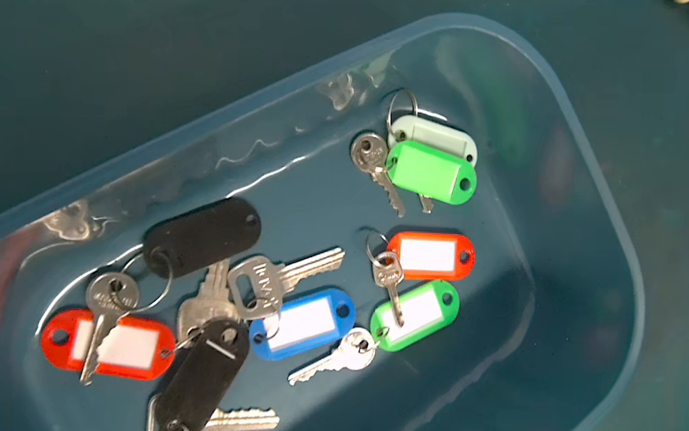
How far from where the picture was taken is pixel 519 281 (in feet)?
0.80

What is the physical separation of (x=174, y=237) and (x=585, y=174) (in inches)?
6.82

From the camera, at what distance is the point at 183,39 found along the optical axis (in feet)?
0.69

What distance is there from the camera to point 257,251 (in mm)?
216

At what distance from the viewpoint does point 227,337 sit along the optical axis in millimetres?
210

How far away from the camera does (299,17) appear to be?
223mm

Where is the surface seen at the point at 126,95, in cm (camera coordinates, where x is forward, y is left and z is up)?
(20.6, 9.1, 4.8)

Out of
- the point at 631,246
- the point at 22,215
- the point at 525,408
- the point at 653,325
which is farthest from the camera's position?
the point at 653,325

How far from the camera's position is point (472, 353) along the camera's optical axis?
23.8 centimetres

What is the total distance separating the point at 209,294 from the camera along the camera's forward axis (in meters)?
0.21

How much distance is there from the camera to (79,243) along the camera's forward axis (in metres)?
0.20

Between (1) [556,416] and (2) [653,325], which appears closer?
(1) [556,416]

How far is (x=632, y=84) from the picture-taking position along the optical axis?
0.879 ft

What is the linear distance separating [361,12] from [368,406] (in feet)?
0.59

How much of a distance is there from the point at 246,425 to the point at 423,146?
142 mm

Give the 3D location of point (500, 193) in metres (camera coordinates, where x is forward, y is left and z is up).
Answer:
(0.237, -0.082, 0.010)

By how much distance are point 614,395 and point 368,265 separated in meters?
0.12

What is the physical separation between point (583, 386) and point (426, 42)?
157mm

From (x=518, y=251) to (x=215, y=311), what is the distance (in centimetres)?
15.2

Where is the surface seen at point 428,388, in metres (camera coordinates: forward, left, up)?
(0.232, -0.042, -0.080)

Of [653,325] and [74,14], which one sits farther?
[653,325]

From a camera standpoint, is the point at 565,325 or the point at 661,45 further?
the point at 661,45

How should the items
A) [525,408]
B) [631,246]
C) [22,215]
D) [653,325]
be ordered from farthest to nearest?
1. [653,325]
2. [525,408]
3. [631,246]
4. [22,215]
